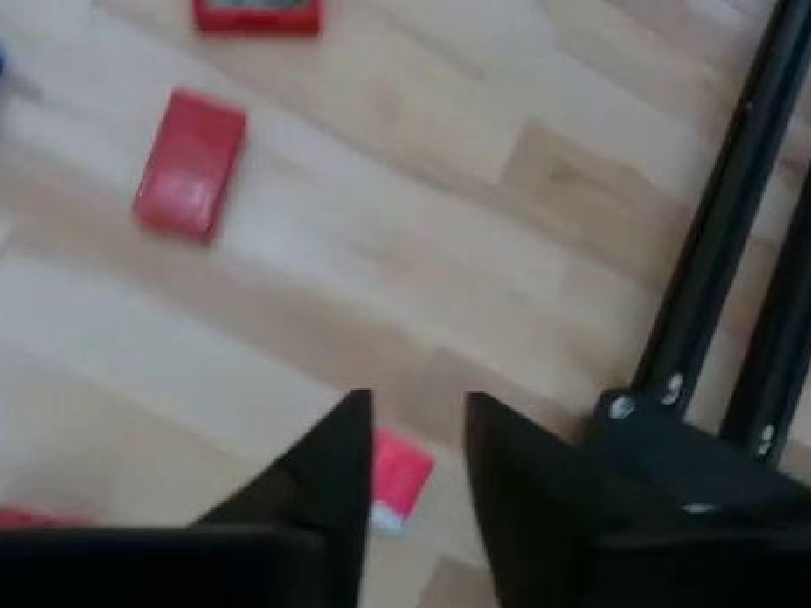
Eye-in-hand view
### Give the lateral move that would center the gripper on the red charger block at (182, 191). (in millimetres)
My estimate is 92 mm left.

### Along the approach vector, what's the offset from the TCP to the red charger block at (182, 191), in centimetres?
About 15.9 cm along the axis.

